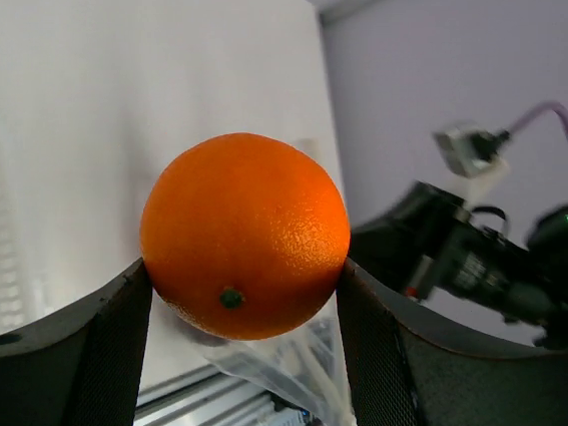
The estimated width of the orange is 6.5 cm.
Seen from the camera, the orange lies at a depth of 10.9 cm.
